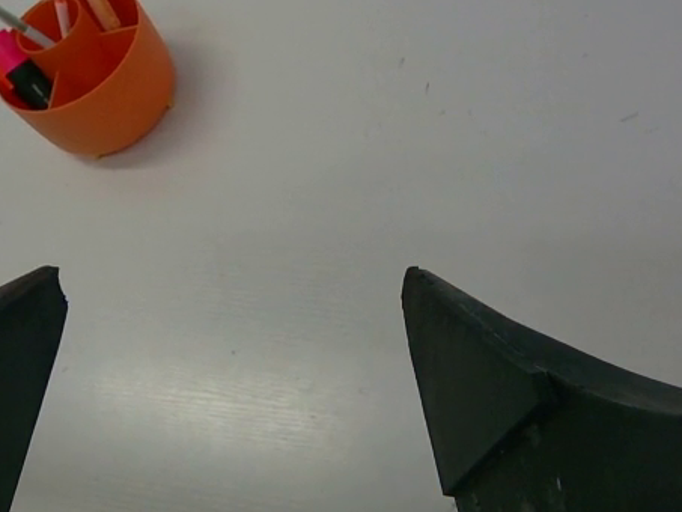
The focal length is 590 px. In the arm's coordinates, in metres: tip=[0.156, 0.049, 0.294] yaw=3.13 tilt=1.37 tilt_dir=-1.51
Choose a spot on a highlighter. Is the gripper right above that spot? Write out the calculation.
Highlighter: at (32, 86)
Spot straight below the gripper: (392, 428)
Gap right in the image: about -0.267 m
Gap up in the image: about 0.279 m
Image right, in the arm's axes = (cos(yaw), sin(yaw)) = (cos(3.13), sin(3.13)) = (-1.000, 0.012)
Image up, in the arm's axes = (-sin(yaw), cos(yaw)) = (-0.012, -1.000)
Move = gap right * image right + gap up * image up = -0.267 * (-1.000, 0.012) + 0.279 * (-0.012, -1.000) = (0.264, -0.282) m
Target = tip + move = (0.156, 0.049) + (0.264, -0.282) = (0.420, -0.233) m
Distance to move = sqrt(0.264^2 + (-0.282)^2) = 0.386 m
Lined up (within 0.02 m)? 0.386 >= 0.02, so no
